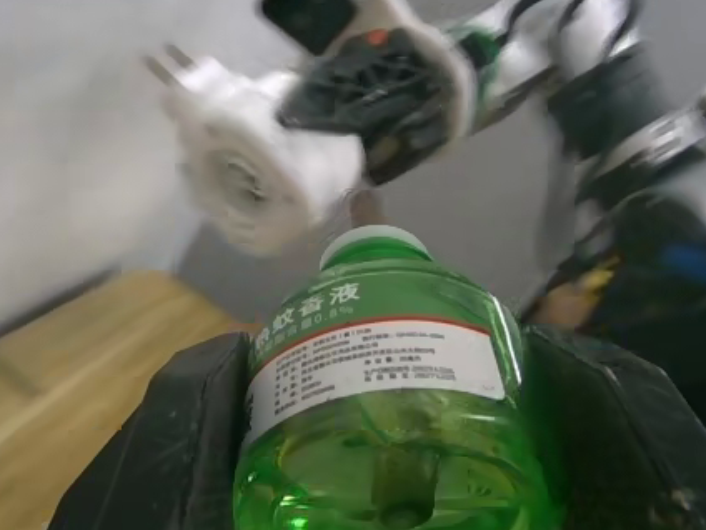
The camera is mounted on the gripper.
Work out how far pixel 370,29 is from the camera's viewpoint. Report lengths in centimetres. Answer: 26.0 centimetres
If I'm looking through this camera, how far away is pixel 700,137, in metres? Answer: 0.333 metres
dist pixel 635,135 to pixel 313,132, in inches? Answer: 7.9 inches
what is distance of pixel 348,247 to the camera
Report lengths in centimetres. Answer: 11.5 centimetres
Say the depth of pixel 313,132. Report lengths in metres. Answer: 0.214 metres
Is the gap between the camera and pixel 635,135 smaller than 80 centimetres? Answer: yep
